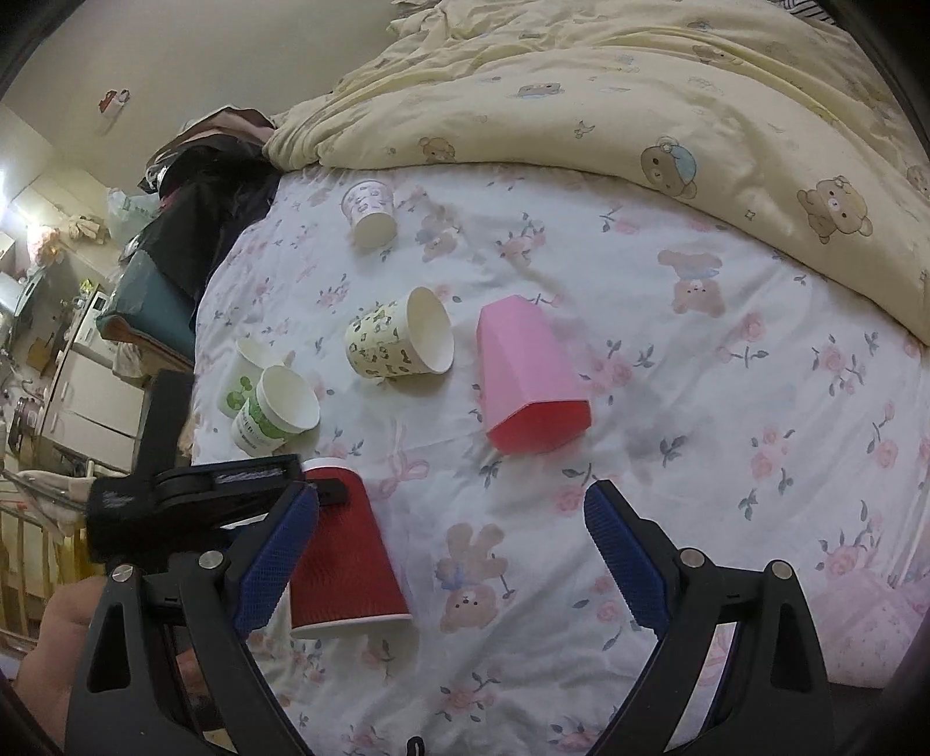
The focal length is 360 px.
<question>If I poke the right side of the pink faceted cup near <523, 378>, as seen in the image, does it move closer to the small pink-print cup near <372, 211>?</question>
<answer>yes</answer>
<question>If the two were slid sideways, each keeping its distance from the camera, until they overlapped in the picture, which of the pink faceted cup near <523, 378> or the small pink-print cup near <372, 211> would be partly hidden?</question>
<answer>the small pink-print cup</answer>
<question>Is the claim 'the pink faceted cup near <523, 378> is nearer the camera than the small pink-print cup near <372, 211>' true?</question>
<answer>yes</answer>
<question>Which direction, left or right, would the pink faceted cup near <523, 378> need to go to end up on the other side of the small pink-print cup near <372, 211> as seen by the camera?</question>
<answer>left</answer>
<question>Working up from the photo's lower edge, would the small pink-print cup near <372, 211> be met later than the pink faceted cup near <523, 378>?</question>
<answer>yes</answer>
